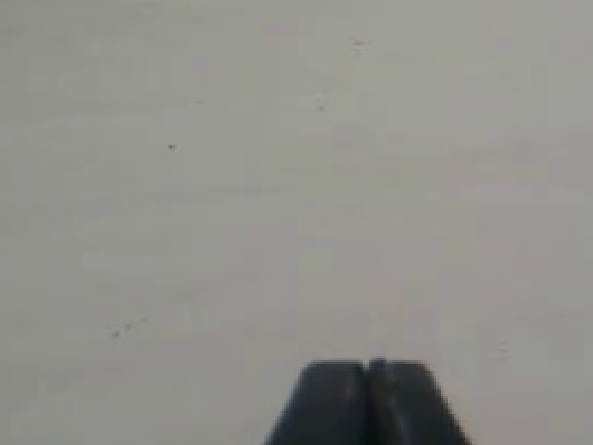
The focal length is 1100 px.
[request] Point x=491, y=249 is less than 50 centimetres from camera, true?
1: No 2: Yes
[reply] 2
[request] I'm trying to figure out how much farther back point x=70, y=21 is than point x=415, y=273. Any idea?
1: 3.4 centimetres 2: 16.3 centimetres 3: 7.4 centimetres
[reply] 2
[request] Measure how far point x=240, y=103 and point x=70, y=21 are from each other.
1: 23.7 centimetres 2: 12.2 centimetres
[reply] 2
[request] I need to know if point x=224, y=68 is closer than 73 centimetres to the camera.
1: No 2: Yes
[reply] 2
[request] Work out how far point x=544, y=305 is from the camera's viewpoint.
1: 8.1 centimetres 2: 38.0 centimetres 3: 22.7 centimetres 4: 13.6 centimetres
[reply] 2
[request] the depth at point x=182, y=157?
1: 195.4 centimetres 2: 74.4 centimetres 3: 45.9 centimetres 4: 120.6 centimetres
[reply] 3
